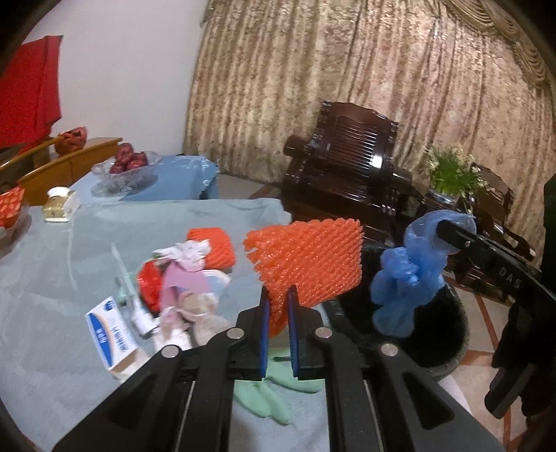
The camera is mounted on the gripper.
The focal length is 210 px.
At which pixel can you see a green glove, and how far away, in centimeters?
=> [274, 396], 19.0 cm
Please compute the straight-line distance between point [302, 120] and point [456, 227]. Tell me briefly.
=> That's roughly 200.2 cm.
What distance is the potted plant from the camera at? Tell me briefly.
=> That's 111.0 cm.
